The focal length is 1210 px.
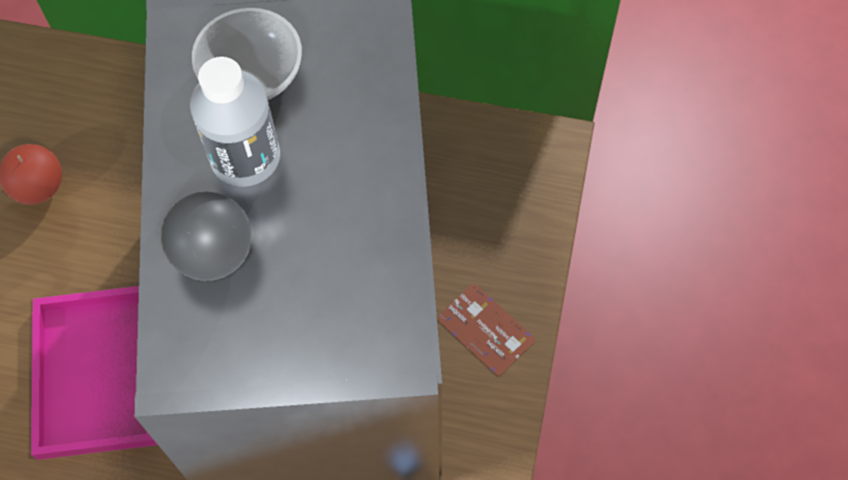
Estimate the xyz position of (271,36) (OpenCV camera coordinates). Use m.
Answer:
(-0.125, -0.167, 0.988)

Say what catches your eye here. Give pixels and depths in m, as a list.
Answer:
- tray (85, 374): 1.174 m
- card (486, 329): 1.190 m

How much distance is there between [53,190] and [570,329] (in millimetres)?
1117

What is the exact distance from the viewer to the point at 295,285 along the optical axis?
0.907m

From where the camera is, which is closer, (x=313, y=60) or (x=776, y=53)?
(x=313, y=60)

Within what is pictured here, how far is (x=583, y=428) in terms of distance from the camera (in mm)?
2052

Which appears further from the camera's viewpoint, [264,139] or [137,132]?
[137,132]

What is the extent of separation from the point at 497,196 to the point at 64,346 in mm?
460

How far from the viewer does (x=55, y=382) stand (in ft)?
3.843

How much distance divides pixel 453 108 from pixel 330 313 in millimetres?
455

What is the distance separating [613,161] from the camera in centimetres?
226.2

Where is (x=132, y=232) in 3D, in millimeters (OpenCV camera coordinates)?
(-300, -8, 1240)

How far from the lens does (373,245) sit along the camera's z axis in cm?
92.0

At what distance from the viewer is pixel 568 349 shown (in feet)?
6.924

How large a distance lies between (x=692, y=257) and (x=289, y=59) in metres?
1.352

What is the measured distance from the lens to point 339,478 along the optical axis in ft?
3.546

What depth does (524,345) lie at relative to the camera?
118.3 cm

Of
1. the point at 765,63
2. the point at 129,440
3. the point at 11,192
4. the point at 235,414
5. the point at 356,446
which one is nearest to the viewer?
the point at 235,414
